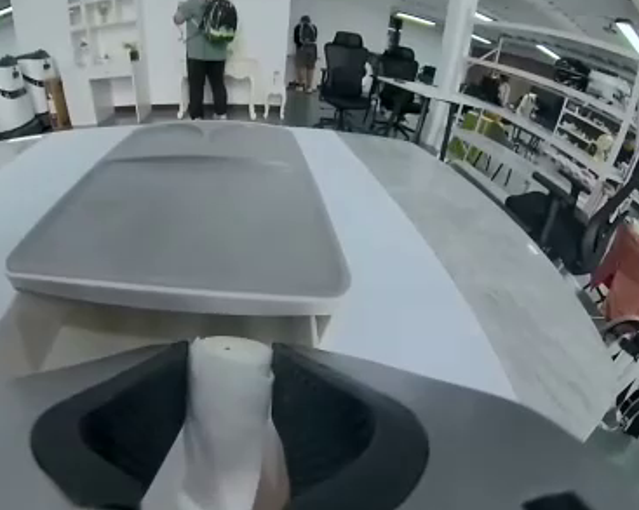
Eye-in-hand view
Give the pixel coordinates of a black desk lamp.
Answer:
I can't spot any black desk lamp.
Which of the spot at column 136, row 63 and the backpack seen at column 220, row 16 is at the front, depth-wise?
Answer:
The backpack seen at column 220, row 16.
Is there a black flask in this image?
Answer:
No.
